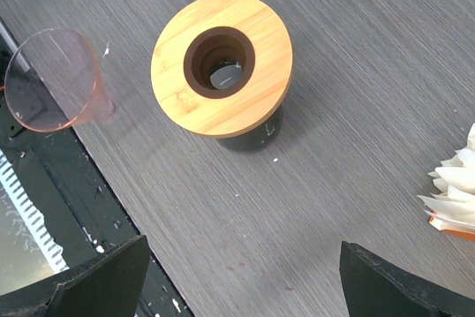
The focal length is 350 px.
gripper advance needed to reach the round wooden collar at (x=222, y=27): 21 centimeters
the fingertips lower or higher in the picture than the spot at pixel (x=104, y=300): higher
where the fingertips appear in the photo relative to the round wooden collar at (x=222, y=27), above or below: below
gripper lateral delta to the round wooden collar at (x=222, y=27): left by 2 centimeters
